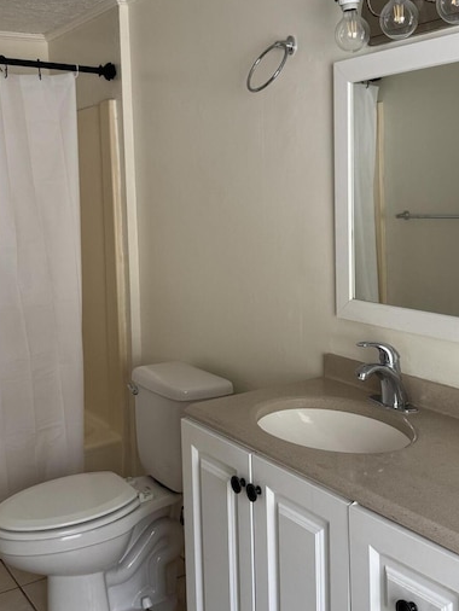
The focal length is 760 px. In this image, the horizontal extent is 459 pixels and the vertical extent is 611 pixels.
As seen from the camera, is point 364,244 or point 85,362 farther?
point 85,362

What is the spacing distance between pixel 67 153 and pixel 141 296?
2.06 ft

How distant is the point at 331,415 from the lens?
1877mm

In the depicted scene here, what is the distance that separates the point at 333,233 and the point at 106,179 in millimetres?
1404

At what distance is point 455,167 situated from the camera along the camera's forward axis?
1.67 meters

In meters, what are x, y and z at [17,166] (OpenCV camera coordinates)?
(-0.79, -0.52, 2.84)

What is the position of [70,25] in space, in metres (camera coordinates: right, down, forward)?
(-0.70, -1.23, 3.30)

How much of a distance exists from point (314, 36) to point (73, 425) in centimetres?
180

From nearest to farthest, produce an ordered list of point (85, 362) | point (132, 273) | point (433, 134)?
point (433, 134)
point (132, 273)
point (85, 362)

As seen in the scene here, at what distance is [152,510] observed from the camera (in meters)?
2.45

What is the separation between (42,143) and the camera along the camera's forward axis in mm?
2869

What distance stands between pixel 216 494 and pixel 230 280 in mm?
892

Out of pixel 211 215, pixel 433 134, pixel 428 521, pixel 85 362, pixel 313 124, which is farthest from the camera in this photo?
pixel 85 362

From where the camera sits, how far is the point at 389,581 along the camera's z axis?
1.29 m

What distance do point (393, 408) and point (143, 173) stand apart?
157cm

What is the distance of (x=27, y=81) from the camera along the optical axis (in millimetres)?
2825

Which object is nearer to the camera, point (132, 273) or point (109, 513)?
point (109, 513)

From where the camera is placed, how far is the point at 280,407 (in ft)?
6.16

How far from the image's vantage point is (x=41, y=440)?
2999 millimetres

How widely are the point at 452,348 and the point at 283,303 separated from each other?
657mm

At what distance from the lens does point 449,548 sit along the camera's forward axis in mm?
1160

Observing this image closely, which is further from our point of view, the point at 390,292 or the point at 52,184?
the point at 52,184

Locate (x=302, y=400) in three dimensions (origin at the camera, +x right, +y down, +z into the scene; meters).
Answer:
(0.18, 0.24, 1.90)
